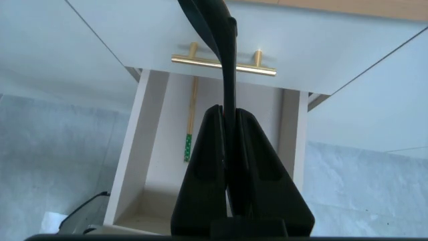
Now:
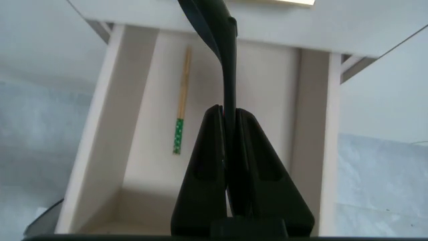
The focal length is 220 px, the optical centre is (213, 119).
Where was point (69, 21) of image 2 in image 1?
[112, 67]
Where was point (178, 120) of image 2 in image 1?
[188, 135]
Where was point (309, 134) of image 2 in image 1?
[287, 147]
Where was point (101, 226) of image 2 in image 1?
[131, 216]
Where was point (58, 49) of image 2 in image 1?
[96, 81]
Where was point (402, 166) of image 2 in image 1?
[379, 172]
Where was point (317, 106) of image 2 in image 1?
[292, 126]
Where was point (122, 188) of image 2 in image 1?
[144, 188]
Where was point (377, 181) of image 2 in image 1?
[358, 185]
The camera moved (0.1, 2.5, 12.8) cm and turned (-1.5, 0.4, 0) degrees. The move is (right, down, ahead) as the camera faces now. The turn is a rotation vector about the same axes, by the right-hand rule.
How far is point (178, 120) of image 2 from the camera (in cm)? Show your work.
In image 1: (188, 135)
Lens distortion: small
Corrected for the turn = (188, 135) rotated by (1.5, -0.4, 0) degrees = (186, 129)
Disparity in y = 129 - 120 = 9 px, too small to triangulate
Estimated depth ~ 46.1 cm
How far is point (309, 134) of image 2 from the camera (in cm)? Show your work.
In image 1: (287, 147)
Lens distortion: small
Corrected for the turn = (287, 147) rotated by (1.5, -0.4, 0) degrees = (285, 141)
Disparity in x = 285 - 309 = -24 px
Pixels from centre = 285 - 213 = 72 px
Depth = (focal length * move right - pixels from centre * move ahead) / disparity = (220 * 0.1 - 72 * 12.8) / (-24) = (22 - 921.6) / (-24) = -899.6 / (-24) = 37.5 cm
